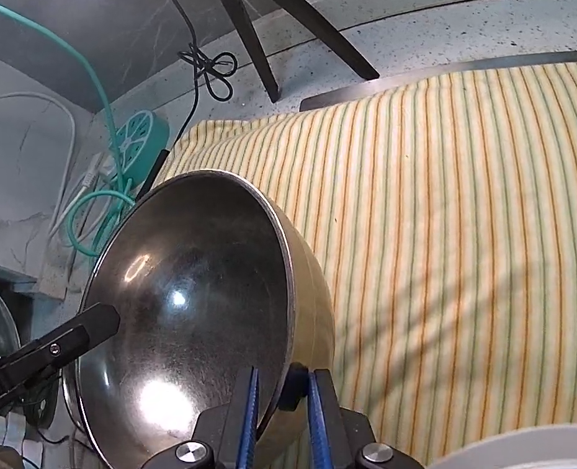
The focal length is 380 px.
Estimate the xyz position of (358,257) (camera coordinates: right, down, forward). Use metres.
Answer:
(0.042, 0.013, 0.226)

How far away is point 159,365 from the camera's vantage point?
18.3 cm

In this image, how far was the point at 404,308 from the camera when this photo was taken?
197mm

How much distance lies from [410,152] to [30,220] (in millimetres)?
515

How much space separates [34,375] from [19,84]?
21.26 inches

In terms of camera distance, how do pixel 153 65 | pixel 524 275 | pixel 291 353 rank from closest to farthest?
pixel 291 353, pixel 524 275, pixel 153 65

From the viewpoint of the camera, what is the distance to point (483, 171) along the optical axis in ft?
0.666

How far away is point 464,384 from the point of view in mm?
167

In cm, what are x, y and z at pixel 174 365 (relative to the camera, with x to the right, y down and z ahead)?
(-5.8, 6.6, 18.0)

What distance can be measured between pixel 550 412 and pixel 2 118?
680 mm

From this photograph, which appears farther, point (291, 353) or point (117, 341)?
point (117, 341)

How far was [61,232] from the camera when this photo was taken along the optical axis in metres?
0.504

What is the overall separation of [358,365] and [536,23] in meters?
0.328

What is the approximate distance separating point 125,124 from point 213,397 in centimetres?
47.4

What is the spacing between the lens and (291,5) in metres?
0.267

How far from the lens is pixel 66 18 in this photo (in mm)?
375

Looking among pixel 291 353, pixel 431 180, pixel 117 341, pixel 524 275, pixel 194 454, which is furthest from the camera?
pixel 431 180

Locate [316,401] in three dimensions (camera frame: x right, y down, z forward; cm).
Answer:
(0.8, 4.5, 9.7)

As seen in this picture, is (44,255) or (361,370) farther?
(44,255)

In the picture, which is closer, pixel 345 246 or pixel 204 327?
pixel 204 327

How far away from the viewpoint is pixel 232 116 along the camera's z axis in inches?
16.33

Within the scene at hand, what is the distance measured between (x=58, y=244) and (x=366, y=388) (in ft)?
1.631

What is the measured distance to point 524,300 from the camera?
0.164m
